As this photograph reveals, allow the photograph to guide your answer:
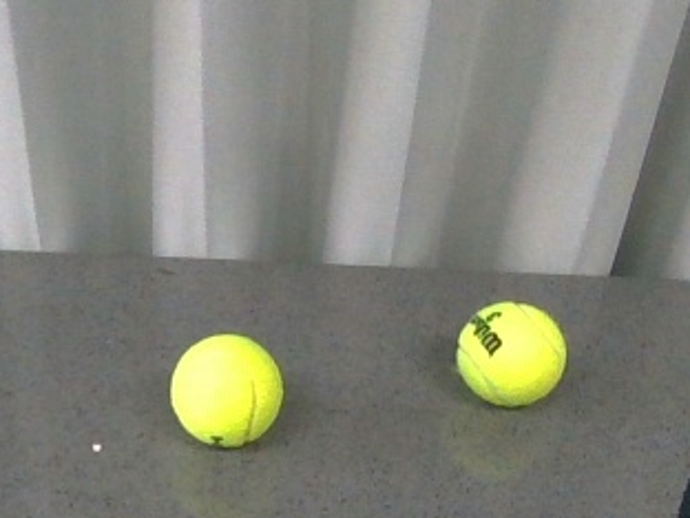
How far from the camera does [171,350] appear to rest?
1.996 ft

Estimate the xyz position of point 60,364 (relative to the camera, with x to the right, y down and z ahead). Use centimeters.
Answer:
(-19.2, 7.1, 57.7)

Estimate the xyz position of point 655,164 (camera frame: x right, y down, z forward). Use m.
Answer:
(0.251, -0.075, 0.764)

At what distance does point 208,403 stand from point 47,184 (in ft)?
0.950

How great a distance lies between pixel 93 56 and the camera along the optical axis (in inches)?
25.89

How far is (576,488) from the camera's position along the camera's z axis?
20.99 inches

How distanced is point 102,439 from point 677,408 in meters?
0.384

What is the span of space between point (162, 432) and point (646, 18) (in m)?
0.451

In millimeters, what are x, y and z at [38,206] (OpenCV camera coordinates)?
(-247, -42, 691)

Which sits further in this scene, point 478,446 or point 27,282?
point 27,282

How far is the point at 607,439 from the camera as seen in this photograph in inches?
22.84

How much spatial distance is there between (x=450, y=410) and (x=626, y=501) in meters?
0.119

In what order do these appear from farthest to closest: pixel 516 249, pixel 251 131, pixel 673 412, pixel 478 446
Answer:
pixel 516 249 > pixel 251 131 > pixel 673 412 > pixel 478 446

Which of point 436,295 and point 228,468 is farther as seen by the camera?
point 436,295

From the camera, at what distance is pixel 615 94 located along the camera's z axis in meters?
0.697

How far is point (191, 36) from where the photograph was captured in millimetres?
643

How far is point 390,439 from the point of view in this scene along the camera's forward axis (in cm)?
55.0

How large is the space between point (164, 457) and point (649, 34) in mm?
459

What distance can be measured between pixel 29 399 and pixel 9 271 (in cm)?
17.8

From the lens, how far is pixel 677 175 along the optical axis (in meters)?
0.769

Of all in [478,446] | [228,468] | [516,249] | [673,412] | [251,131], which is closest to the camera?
[228,468]

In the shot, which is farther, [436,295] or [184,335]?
[436,295]

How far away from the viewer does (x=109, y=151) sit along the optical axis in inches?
27.48
